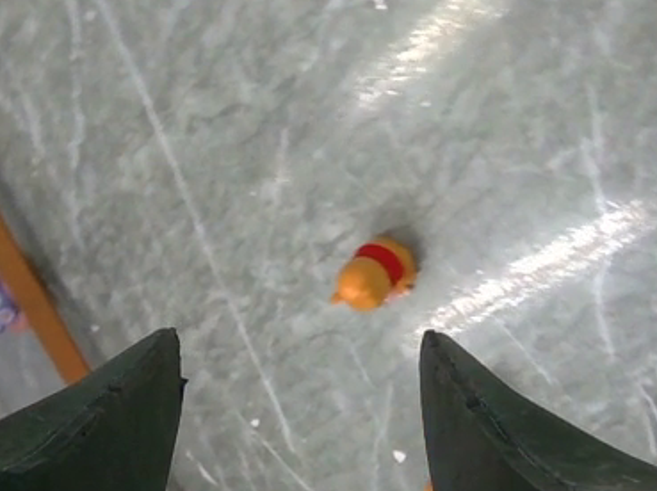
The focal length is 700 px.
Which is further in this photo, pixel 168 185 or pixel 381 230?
pixel 168 185

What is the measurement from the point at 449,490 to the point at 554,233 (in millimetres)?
233

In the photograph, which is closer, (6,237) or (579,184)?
(579,184)

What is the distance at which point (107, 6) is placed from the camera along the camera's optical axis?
0.386 m

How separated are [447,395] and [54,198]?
42.4 centimetres

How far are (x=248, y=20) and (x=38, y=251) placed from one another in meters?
0.264

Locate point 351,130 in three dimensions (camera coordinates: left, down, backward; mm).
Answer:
(-11, -57, -348)

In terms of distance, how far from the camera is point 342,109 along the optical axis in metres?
0.345

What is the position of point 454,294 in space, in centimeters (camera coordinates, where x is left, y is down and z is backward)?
(-6.5, 2.5, -35.9)

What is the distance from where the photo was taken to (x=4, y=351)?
587 mm

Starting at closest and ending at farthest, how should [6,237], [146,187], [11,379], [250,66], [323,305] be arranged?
[250,66], [323,305], [146,187], [6,237], [11,379]

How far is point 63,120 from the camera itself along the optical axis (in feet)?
1.443

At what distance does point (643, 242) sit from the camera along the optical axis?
0.304 meters

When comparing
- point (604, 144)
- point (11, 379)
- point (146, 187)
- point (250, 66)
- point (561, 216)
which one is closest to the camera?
point (604, 144)

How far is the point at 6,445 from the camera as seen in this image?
0.083 meters

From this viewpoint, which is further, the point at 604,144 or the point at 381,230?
the point at 381,230

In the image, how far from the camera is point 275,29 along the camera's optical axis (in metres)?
0.344

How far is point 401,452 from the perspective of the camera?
1.392ft

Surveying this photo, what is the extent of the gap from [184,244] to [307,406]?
5.08 inches

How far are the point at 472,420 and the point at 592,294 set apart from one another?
253mm

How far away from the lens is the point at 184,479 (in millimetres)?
548

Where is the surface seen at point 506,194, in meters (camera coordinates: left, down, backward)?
(-0.082, -0.023, -0.324)

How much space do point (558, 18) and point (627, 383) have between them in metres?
0.174
